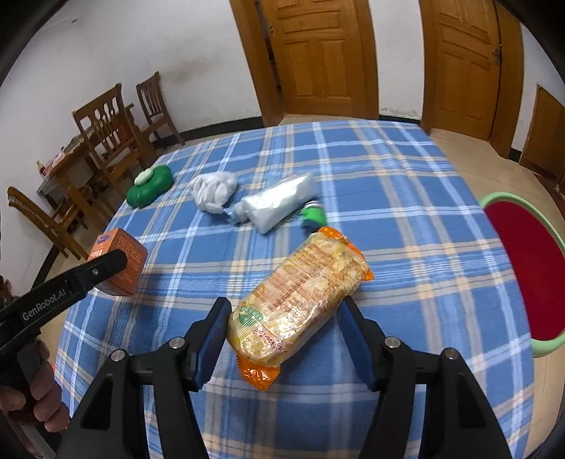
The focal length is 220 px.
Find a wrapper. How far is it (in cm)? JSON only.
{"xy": [289, 306], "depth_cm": 10.5}
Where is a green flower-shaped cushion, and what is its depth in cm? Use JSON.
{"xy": [140, 196], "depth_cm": 28.1}
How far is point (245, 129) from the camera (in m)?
1.806
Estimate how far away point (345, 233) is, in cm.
18.6
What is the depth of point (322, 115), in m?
1.724
